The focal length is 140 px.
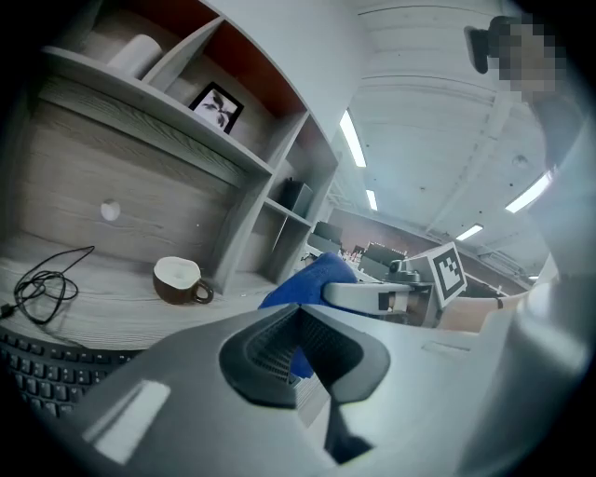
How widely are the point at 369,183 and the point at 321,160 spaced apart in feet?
11.446

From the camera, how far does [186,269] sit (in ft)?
0.822

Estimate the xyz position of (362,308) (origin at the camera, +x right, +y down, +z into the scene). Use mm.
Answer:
(73, 82, 139)

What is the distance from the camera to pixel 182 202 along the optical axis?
0.296 m

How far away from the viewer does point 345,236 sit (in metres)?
5.426

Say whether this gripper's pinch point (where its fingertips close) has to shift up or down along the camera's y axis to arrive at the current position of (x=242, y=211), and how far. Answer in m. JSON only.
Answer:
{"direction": "up", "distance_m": 0.117}

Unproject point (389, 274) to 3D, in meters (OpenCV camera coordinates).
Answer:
(0.144, 0.060, 0.192)

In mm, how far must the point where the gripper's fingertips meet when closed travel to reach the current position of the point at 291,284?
56

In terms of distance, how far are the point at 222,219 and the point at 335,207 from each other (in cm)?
595.9

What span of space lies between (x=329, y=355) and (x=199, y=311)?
292mm

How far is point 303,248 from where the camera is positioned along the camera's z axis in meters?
0.545

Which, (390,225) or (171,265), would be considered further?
(390,225)

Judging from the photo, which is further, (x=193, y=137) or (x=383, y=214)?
(x=383, y=214)

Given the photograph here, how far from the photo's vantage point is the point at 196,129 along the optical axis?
0.192 meters

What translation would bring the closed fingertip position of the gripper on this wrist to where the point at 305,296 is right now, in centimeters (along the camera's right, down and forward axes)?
(0.2, 1.8, 4.6)

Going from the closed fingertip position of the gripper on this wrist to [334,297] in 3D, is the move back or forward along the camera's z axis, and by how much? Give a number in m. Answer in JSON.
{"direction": "forward", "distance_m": 0.041}

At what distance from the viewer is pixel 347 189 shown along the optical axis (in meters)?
4.236

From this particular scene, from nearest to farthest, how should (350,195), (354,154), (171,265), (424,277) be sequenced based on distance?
(424,277) → (171,265) → (354,154) → (350,195)

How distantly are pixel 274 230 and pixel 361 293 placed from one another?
1.597ft

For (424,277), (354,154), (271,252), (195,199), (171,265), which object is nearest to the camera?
(424,277)

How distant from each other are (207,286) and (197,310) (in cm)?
6.0

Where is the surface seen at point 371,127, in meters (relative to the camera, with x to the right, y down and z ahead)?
(1.174, -1.747, 1.749)

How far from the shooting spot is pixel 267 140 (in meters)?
0.379

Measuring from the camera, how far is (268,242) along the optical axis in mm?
588

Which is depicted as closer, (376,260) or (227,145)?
(227,145)

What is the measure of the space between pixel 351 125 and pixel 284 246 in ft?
6.160

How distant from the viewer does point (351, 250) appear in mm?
5160
